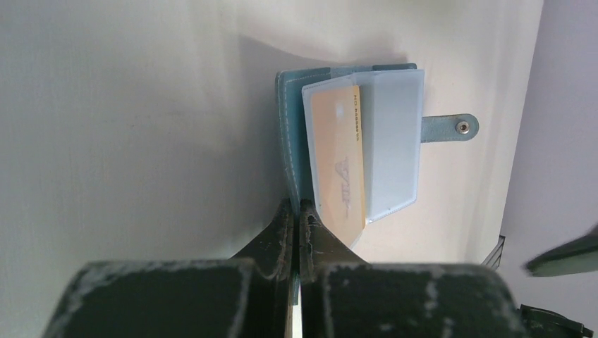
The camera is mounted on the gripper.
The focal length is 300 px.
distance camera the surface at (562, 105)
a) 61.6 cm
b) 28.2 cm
a
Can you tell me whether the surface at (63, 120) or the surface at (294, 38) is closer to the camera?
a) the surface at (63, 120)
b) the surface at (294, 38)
a
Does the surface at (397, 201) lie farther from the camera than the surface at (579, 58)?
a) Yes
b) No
b
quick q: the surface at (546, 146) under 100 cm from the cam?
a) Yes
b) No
a
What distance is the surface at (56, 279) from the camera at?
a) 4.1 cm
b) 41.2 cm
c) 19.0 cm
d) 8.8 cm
d
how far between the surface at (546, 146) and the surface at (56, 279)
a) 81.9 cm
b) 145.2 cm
a
